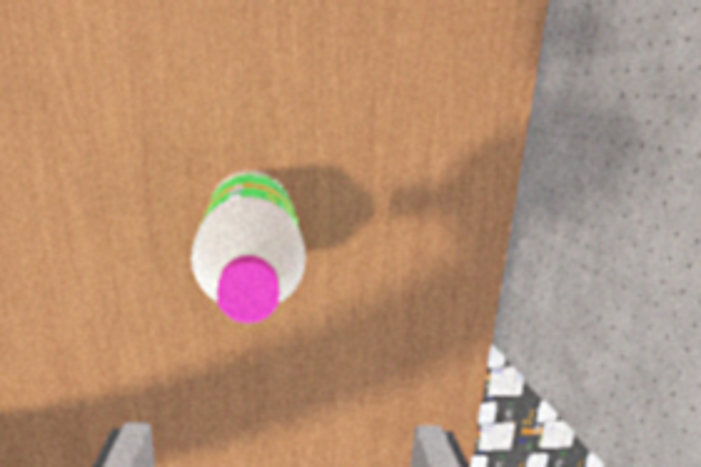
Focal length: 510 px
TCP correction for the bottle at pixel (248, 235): left by 0.7 in / up by 0.8 in
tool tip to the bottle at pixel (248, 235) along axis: 5.7 in
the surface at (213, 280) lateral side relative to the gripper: left
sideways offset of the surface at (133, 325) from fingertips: left by 4.9 in
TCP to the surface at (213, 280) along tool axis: 5.6 in
